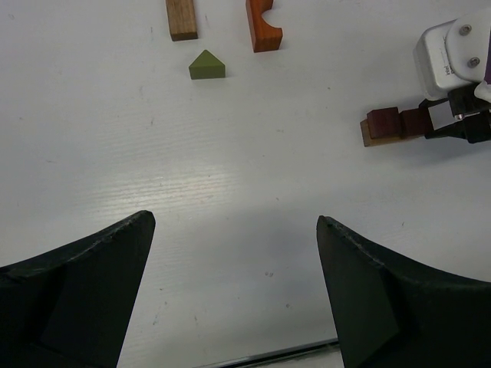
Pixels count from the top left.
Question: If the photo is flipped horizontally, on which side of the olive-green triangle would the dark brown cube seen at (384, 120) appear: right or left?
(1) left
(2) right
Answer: (1)

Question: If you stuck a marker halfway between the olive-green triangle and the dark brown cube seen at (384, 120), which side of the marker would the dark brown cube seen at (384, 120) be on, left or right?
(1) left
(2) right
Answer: (2)

